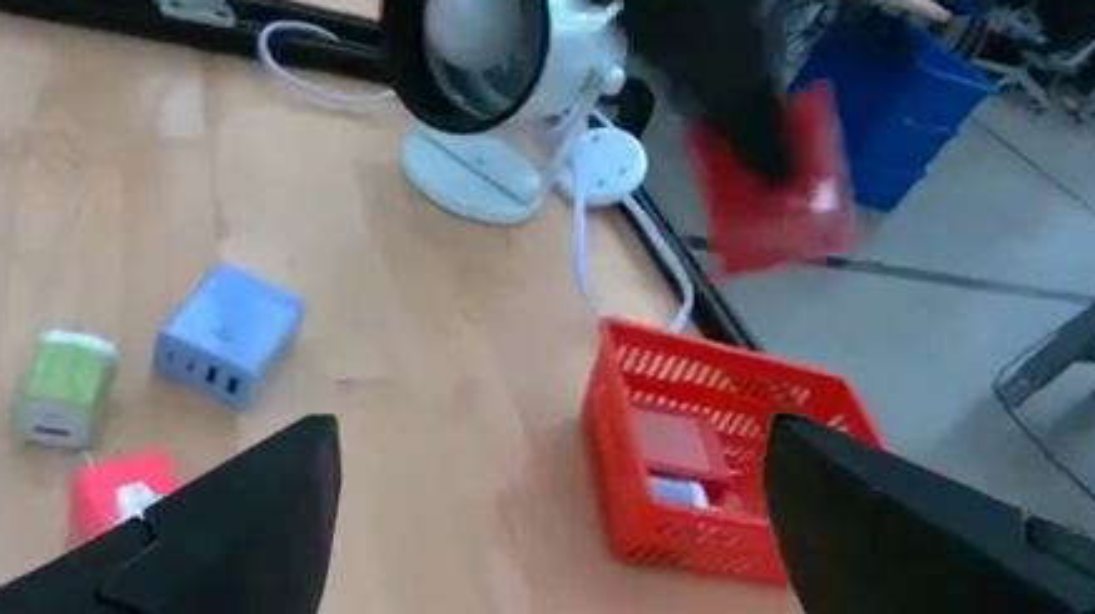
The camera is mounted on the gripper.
Question: If one sentence says the red charger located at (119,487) is not left of centre and another says the red charger is not right of centre, which sentence is correct, the first or the second?
Answer: The second

Question: If a loop walks image rows from top to bottom, which of the blue block located at (229,332) or the red charger does it hit last?
Answer: The red charger

